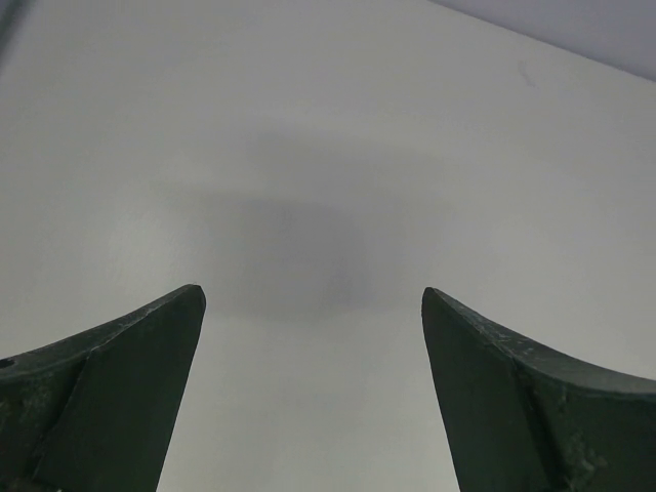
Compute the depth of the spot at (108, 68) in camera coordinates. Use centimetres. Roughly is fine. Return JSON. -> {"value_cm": 33}
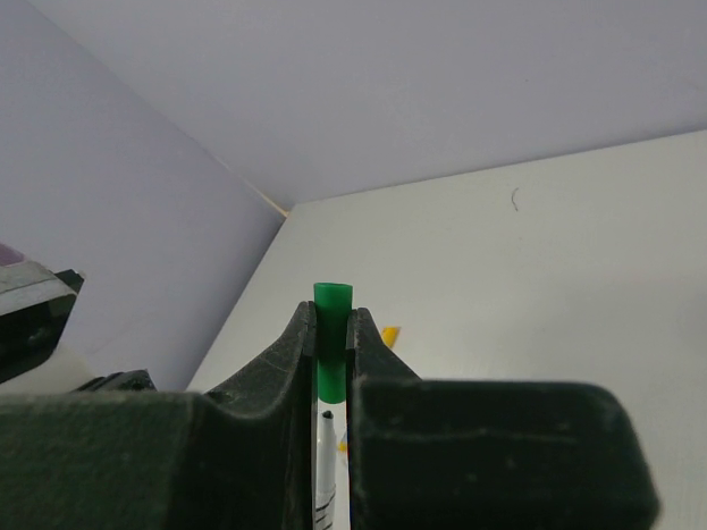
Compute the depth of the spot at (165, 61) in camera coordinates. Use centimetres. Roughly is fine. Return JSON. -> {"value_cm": 64}
